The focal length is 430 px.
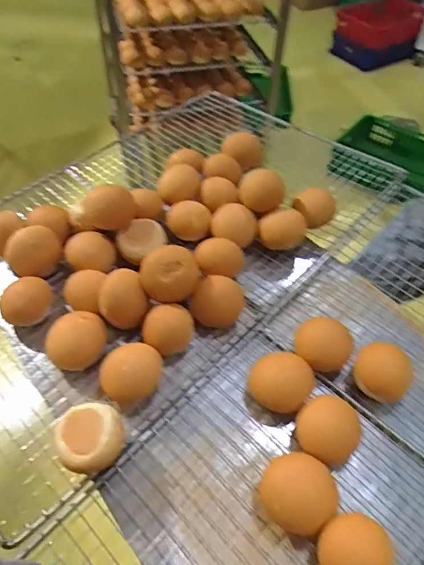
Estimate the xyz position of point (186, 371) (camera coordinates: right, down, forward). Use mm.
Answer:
(-35, 123, 598)

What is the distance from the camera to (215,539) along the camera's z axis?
478 millimetres

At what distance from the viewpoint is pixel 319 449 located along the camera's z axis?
520mm

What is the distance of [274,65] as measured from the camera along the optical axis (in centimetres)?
143.1

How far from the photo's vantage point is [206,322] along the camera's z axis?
2.091 ft

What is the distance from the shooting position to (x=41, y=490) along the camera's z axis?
499 mm

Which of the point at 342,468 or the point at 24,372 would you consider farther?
the point at 24,372

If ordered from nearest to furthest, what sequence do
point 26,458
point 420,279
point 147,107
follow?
point 26,458 → point 420,279 → point 147,107

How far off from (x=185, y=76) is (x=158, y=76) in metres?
0.13

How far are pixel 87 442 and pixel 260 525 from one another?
215 millimetres

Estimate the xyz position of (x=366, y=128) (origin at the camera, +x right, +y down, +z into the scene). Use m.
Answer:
(0.766, -0.763, 2.136)

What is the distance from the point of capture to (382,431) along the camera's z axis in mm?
537

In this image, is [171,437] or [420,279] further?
[420,279]

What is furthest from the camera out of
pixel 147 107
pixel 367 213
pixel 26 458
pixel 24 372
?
pixel 147 107

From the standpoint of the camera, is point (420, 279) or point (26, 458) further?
point (420, 279)

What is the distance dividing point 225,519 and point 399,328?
376mm

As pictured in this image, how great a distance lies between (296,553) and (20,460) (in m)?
0.34

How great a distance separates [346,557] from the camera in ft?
1.42

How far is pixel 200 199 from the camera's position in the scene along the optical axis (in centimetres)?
76.0

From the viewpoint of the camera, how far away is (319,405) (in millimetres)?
522

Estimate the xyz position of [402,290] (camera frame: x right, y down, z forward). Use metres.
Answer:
(0.301, 0.013, 0.685)

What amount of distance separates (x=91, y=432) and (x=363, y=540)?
0.31m

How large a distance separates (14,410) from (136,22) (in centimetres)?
121.9
